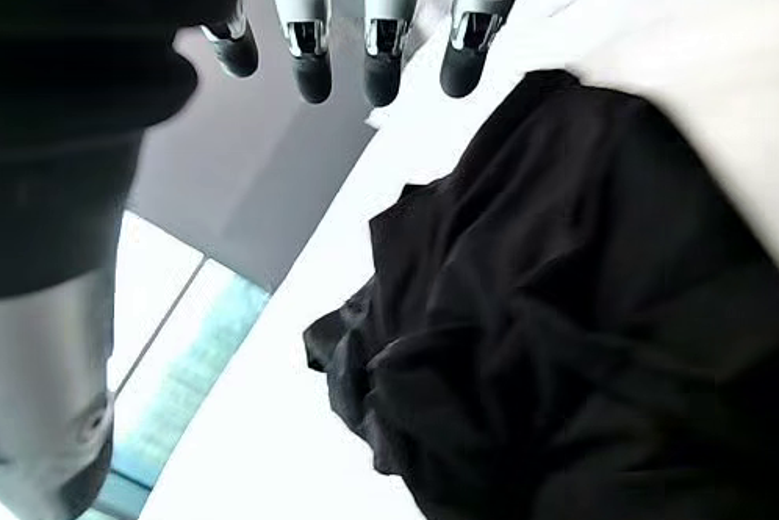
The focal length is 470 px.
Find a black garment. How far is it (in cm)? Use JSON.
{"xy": [574, 353], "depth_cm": 18.5}
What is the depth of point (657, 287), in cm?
18.6
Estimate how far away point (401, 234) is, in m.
0.345
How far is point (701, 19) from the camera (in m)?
0.261
